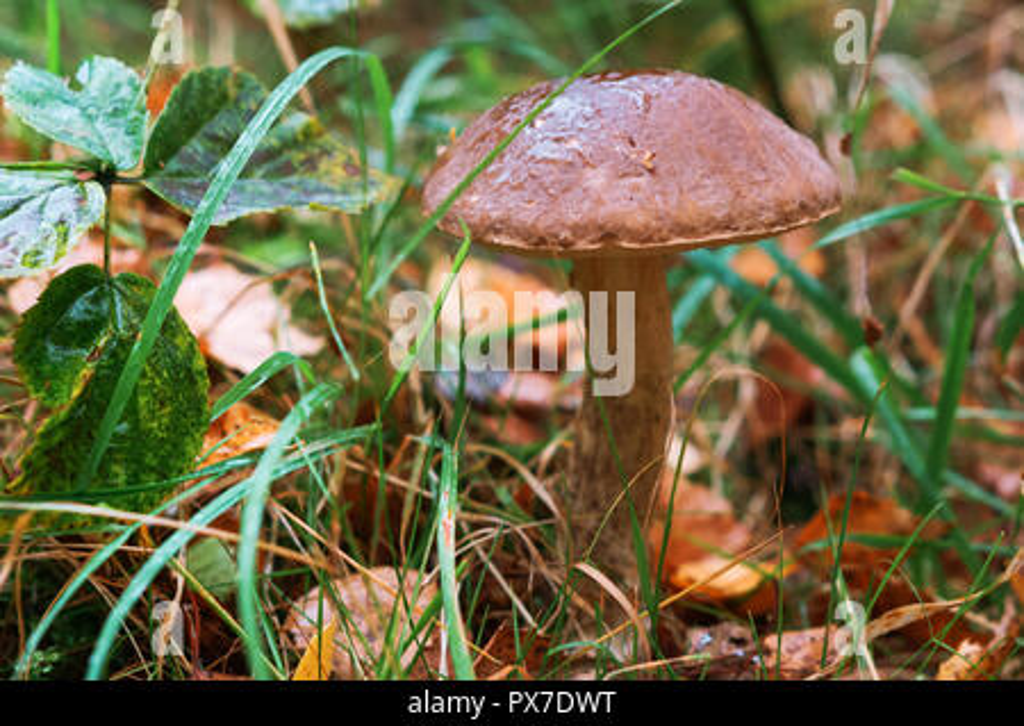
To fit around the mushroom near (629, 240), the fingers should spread 10.5 centimeters.
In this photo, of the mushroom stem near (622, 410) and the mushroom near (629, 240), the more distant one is the mushroom stem.
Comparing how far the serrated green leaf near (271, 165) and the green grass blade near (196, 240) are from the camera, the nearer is the green grass blade.
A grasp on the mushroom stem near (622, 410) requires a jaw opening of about 2.3 centimeters.
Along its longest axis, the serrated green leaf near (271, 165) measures 5.6 centimeters.
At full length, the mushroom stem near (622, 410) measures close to 7.9 centimeters.
